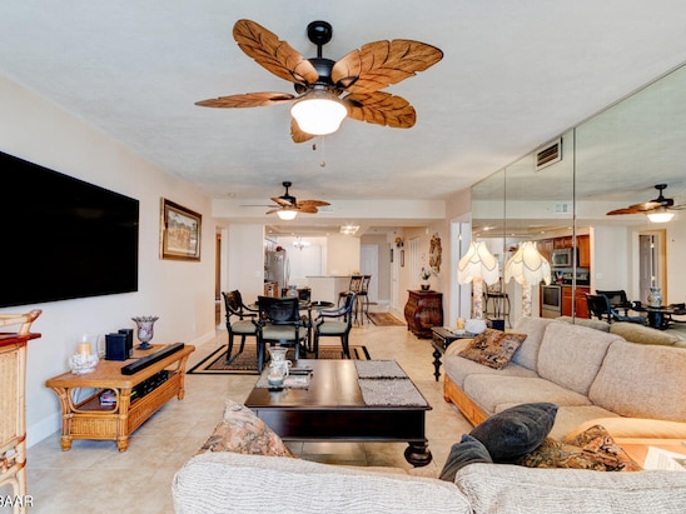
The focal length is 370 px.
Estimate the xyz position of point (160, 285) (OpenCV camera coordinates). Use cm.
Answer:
(-222, 35, 449)

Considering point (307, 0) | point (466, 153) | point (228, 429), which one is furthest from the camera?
point (466, 153)

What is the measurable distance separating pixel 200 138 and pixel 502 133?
2742mm

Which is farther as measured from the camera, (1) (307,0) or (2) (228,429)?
(1) (307,0)

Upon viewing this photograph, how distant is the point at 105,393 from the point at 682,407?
357cm

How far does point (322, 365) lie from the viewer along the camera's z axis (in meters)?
3.09

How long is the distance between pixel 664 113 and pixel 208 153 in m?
3.77

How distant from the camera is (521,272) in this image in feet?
13.3

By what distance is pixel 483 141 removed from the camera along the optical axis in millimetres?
3577

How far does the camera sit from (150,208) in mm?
4265

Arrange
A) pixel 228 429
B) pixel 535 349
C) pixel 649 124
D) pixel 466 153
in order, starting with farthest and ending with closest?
pixel 466 153
pixel 535 349
pixel 649 124
pixel 228 429

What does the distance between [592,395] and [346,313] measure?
3141 mm

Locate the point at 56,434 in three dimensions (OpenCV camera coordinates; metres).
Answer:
(-2.17, 1.35, 2.77)

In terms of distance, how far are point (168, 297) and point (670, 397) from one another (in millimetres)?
4790

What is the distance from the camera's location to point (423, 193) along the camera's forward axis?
588 centimetres

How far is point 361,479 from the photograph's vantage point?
0.81 m

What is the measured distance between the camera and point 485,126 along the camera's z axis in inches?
126

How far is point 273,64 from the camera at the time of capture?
5.51 feet

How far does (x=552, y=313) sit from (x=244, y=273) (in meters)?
5.56

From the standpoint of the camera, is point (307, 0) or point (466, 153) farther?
point (466, 153)

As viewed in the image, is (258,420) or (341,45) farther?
(341,45)

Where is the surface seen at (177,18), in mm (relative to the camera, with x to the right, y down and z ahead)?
(-805, -1157, 1792)

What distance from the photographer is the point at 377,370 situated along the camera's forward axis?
9.52ft
